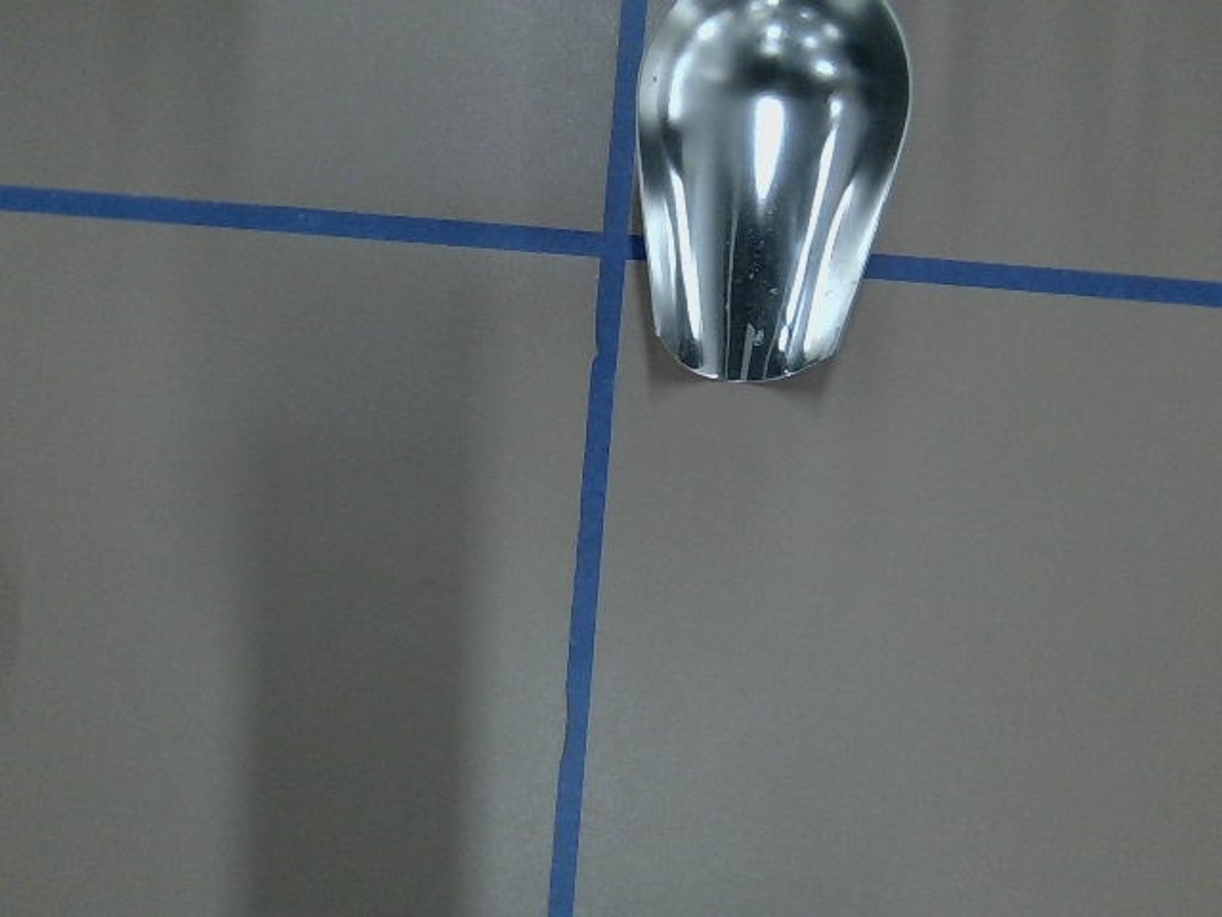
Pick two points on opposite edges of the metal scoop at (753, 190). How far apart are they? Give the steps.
Actual size ≈ 8.9 cm
Endpoints: (642, 190), (888, 190)
Size in the image = 888 - 642 = 246 px
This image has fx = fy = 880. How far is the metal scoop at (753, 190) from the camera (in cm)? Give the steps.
Distance from the camera = focal length × actual size / size in the image = 880 × 8.9 / 246 = 31.8 cm
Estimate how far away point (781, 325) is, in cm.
32.6
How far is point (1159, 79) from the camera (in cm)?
34.7
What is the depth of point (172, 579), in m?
0.347
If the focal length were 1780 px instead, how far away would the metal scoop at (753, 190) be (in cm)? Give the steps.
Distance from the camera = focal length × actual size / size in the image = 1780 × 8.9 / 246 = 64.4 cm
